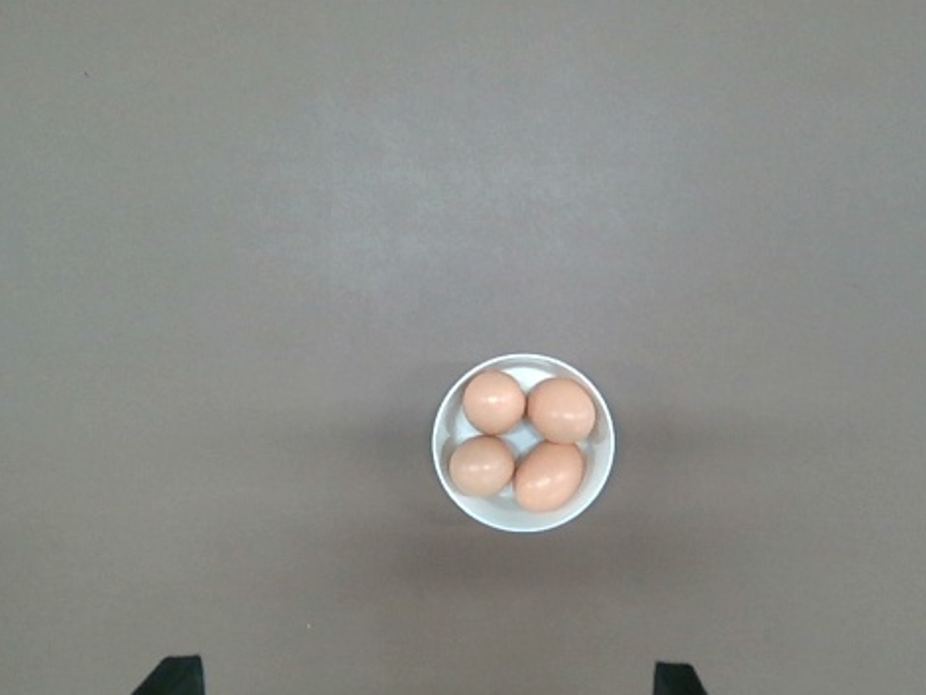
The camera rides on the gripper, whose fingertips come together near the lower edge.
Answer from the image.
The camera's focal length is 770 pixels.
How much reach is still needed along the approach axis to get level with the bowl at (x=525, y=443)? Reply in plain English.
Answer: 14.4 in from the fingertips.
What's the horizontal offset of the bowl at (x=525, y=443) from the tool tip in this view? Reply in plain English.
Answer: About 1.6 in to the right, I think.
